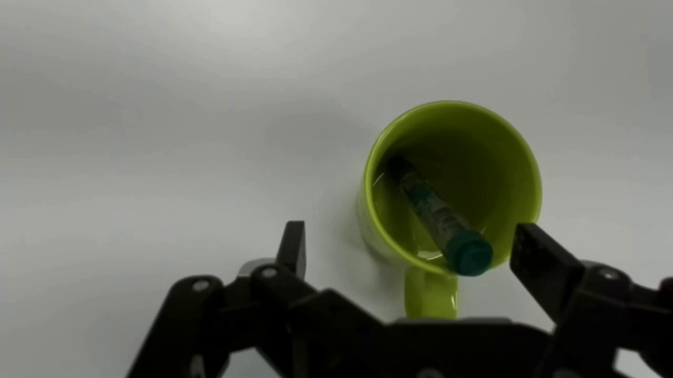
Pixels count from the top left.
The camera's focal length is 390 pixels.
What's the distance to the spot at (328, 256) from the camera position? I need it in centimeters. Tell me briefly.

The camera is 26.8 centimeters from the spot at (328, 256).

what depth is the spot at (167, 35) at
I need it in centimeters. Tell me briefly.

30.2 centimeters, roughly.

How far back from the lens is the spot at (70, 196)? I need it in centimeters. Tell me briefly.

Somewhere near 27.8 centimeters.

